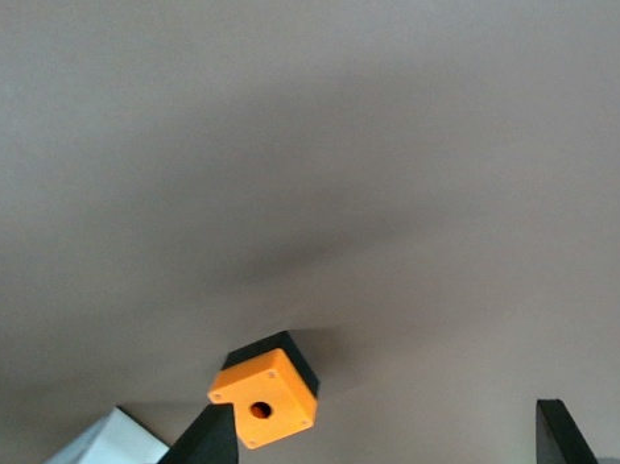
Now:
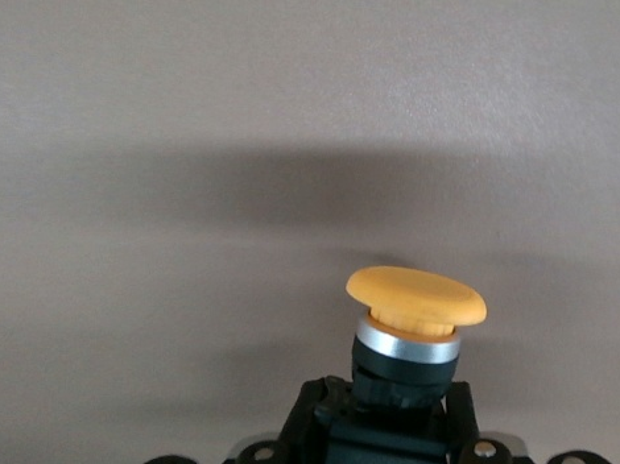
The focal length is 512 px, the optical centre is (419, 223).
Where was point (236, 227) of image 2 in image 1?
out of view
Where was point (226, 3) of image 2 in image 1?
out of view
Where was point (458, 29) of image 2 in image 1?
out of view
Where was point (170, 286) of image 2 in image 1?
out of view
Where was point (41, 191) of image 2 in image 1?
out of view
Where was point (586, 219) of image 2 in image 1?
out of view
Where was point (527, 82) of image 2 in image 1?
out of view
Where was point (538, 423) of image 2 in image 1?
out of view
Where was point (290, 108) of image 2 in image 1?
out of view
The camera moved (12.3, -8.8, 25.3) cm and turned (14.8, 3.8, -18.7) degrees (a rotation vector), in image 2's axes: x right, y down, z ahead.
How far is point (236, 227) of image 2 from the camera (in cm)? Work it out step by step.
Match in image 1: out of view, so can't triangulate
Depth by eye ≈ 19.1 cm
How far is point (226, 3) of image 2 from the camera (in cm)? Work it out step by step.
Match in image 1: out of view, so can't triangulate
Depth by eye ≈ 18.0 cm
